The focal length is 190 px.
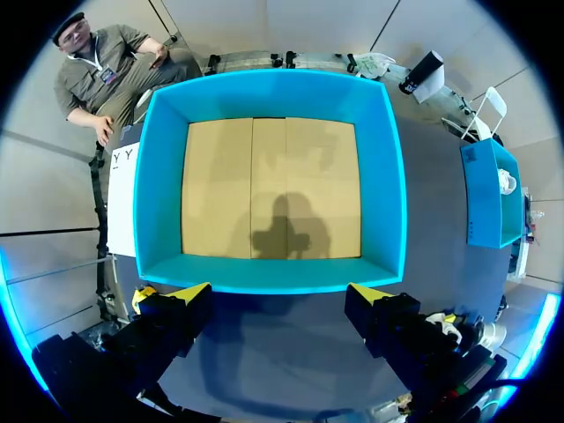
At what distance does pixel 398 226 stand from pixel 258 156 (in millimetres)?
268

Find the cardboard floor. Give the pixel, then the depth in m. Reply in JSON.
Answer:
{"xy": [220, 176], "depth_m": 0.338}

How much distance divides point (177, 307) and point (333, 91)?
0.324 meters

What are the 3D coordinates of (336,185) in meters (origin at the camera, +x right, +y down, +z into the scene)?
(0.106, -0.058, 0.340)

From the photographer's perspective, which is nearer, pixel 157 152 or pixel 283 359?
pixel 157 152

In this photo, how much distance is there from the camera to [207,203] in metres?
0.338

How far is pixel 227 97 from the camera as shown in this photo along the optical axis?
262 millimetres

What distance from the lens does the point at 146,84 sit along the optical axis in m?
0.673

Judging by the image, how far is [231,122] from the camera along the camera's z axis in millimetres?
337

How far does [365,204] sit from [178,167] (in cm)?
36.6

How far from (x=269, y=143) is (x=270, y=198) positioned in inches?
4.26

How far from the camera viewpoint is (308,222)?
0.339 metres

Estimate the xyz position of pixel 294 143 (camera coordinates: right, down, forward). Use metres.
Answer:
(0.028, -0.140, 0.339)

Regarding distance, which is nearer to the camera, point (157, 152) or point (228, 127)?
point (157, 152)

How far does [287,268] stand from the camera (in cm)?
28.5

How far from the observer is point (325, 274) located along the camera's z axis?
250 mm

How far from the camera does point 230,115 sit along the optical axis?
32.6 cm

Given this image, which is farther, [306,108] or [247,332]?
[247,332]
